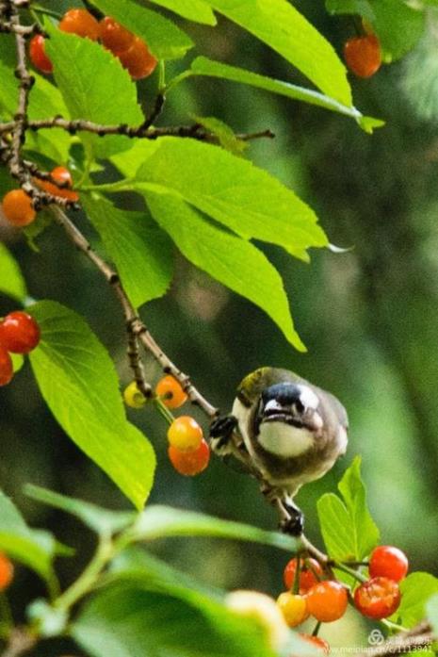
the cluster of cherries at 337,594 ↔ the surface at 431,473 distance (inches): 17.0
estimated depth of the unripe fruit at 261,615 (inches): 14.6
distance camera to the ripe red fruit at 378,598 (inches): 21.8
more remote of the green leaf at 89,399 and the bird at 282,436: bird
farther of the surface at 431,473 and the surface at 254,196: surface at 431,473
